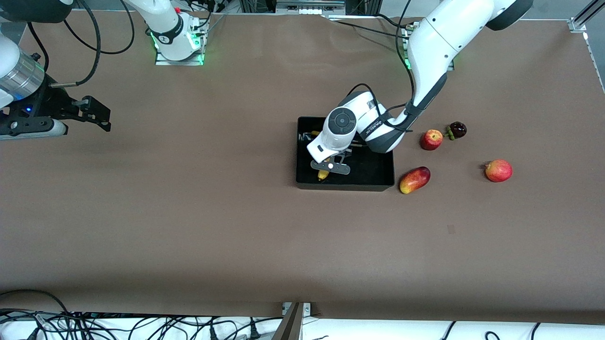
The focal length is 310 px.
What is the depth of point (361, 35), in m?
1.307
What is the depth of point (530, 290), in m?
0.983
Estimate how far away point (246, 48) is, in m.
1.282
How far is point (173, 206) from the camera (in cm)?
107.0
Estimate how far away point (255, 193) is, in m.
1.085
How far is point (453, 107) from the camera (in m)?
1.195
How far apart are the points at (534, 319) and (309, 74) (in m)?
1.124
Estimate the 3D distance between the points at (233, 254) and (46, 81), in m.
0.686
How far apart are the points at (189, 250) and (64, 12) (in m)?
0.750
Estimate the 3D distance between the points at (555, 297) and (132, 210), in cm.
141.8
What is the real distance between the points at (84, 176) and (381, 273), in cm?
108.5
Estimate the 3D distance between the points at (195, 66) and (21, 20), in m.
0.827
